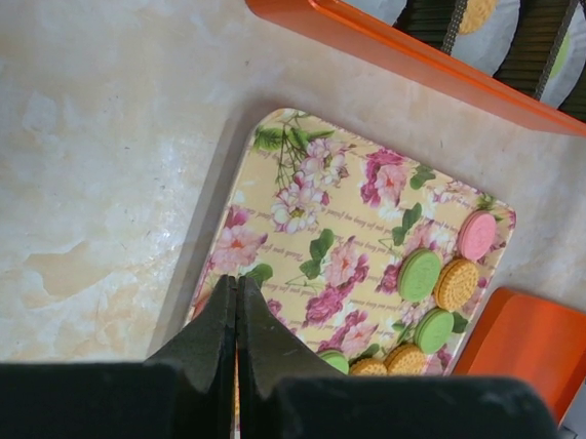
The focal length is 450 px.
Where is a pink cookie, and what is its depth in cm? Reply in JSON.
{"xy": [478, 227], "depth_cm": 38.2}
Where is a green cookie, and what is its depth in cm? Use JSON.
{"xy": [421, 268], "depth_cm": 35.3}
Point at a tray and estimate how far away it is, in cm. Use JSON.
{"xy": [337, 204], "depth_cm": 29.9}
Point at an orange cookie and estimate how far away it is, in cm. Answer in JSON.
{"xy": [458, 279], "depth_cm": 38.2}
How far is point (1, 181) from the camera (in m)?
0.200
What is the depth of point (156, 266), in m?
0.252
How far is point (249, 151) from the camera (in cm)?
23.9
